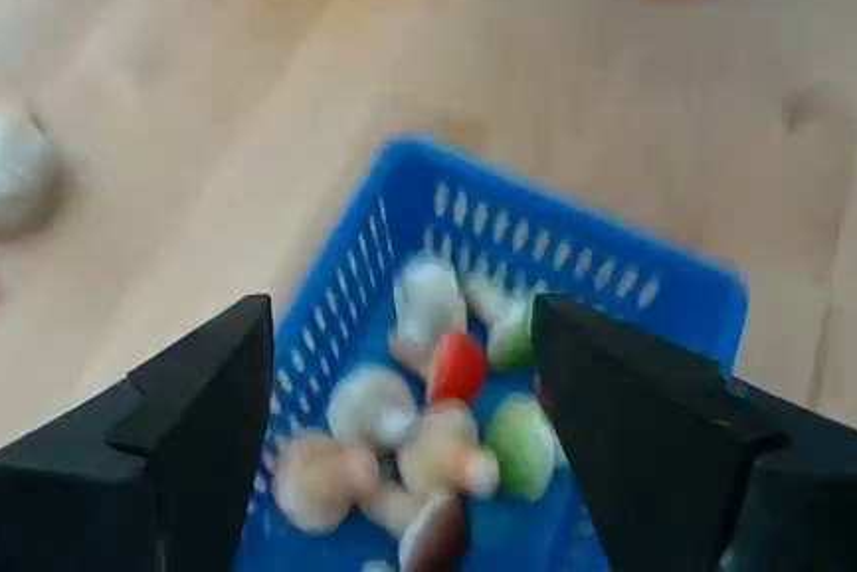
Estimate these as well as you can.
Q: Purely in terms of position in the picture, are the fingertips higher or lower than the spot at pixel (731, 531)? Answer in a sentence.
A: The fingertips are higher in the picture.
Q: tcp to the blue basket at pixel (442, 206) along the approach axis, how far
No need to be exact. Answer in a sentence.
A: Ignoring sideways offset, the blue basket at pixel (442, 206) is ahead of the fingertips along the gripper's pointing direction by 0.11 m.
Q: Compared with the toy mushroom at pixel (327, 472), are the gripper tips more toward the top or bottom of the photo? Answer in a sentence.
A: The gripper tips are closer to the top edge than the toy mushroom at pixel (327, 472).
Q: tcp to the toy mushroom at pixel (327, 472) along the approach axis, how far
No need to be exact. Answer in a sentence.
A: Ignoring sideways offset, the toy mushroom at pixel (327, 472) is ahead of the fingertips along the gripper's pointing direction by 0.06 m.
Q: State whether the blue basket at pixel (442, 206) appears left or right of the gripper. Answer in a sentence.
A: Compared with the jaws, the blue basket at pixel (442, 206) is off to the right.
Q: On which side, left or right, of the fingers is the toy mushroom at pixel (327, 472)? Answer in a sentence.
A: The toy mushroom at pixel (327, 472) lies to the gripper's left.
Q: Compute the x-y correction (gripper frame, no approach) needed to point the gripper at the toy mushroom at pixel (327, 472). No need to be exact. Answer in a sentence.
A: To center the toy mushroom at pixel (327, 472) on the tool axis, the gripper moves 0.02 m to the left and 0.08 m down.
